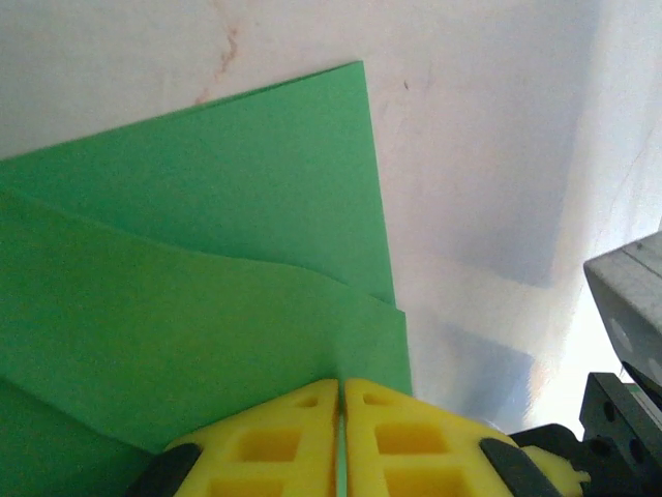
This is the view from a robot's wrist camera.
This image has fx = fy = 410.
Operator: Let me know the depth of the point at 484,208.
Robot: 13.3 cm.
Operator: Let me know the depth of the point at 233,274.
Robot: 6.7 cm.
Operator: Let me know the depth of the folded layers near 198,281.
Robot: 6.4 cm.
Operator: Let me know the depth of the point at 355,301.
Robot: 9.2 cm.
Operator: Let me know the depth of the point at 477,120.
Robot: 11.6 cm.
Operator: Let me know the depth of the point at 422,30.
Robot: 9.0 cm.
